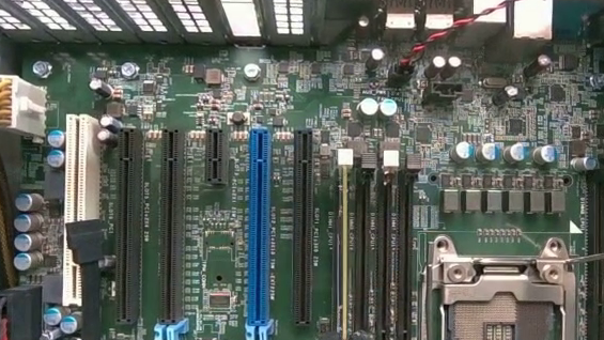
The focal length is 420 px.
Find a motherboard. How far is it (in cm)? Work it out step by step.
Location: (288, 197)
Endpoints: (24, 252), (586, 246)
Apparent span = √((586 - 24)² + (252 - 246)²) = 562 px
Actual span ≈ 26.8 cm
Distance = focal length · actual span / apparent span = 420 · 26.8 / 562 = 20.0 cm
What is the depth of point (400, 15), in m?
0.188
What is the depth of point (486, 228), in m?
0.203
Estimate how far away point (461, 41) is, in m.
0.197
